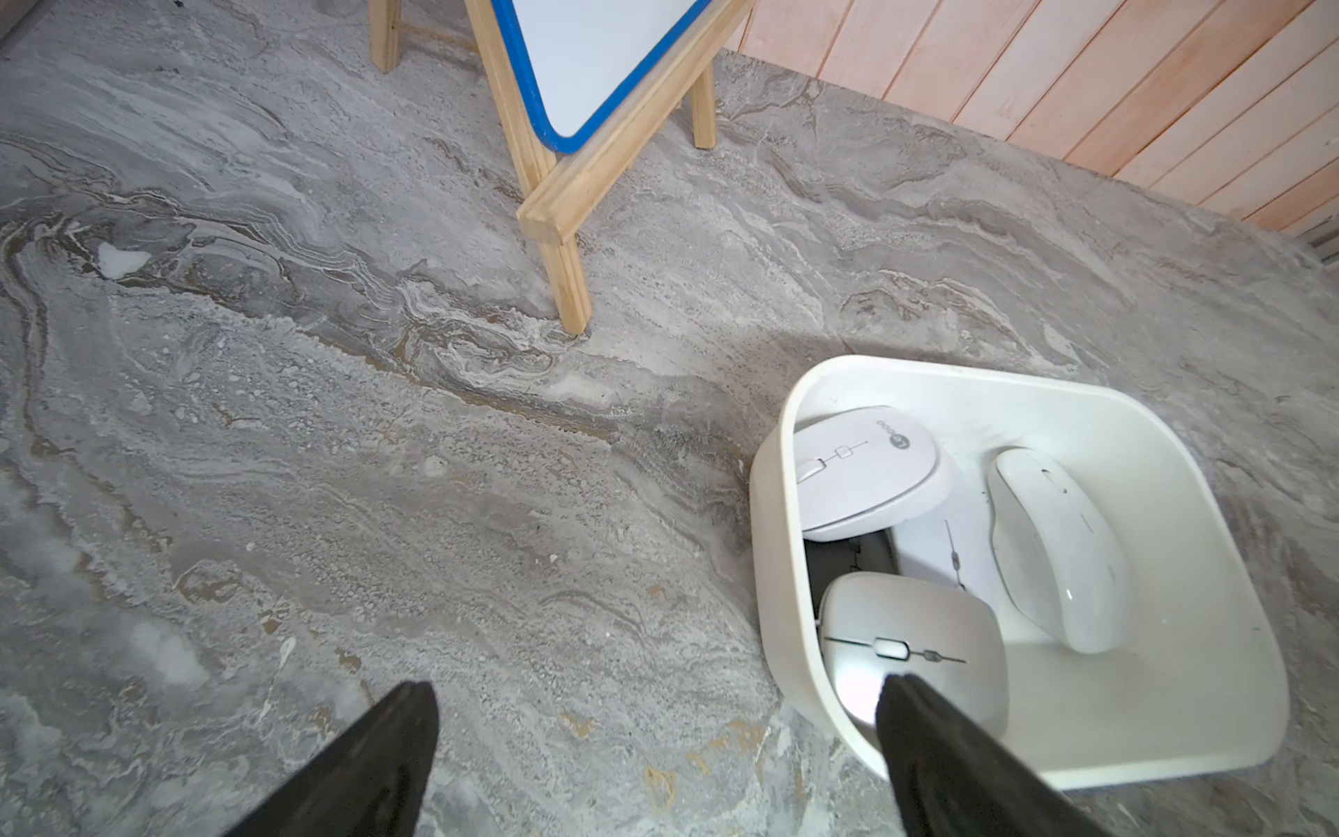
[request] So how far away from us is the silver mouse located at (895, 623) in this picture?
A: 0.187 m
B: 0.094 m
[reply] A
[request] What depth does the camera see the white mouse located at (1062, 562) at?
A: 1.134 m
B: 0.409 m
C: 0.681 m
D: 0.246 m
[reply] D
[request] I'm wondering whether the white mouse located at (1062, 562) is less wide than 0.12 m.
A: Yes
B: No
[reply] A
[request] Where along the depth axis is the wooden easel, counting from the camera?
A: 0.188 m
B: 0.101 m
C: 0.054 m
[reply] A
